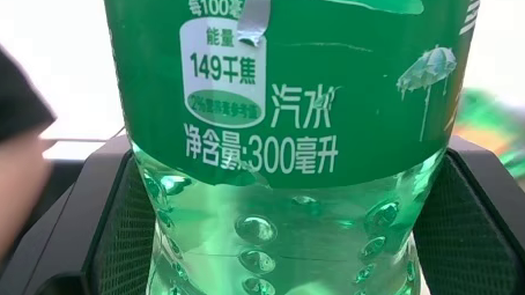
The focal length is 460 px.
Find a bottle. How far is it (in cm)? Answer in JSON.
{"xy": [290, 105], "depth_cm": 5.8}
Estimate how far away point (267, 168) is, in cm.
6.2
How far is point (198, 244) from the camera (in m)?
0.074
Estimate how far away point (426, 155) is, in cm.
6.6
